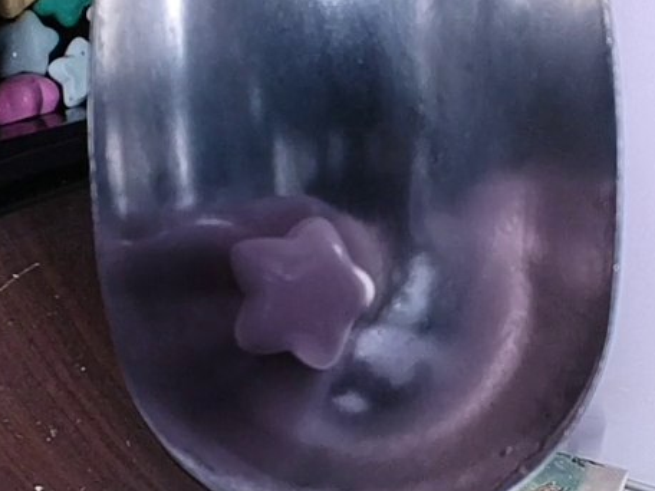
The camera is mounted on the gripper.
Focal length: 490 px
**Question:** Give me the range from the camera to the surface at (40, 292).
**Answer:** 0.158 m

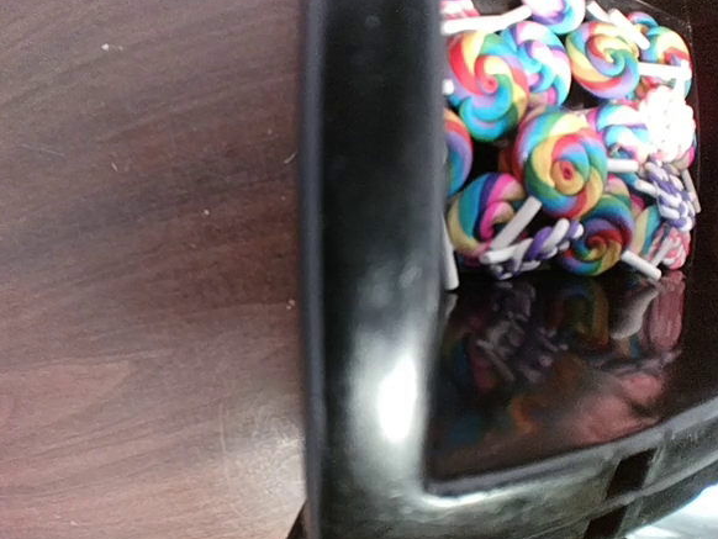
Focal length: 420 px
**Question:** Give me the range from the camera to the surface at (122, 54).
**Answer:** 0.142 m

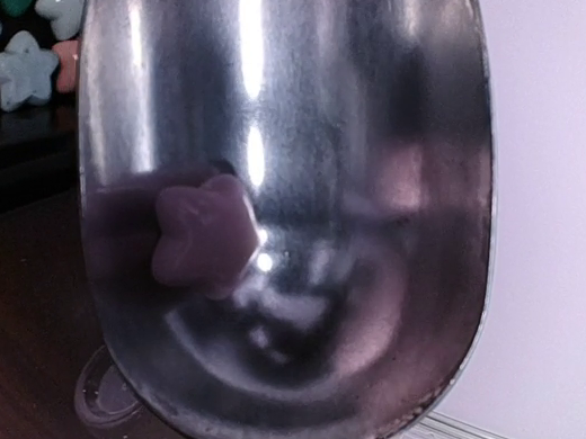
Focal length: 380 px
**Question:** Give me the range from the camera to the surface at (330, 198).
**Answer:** 0.127 m

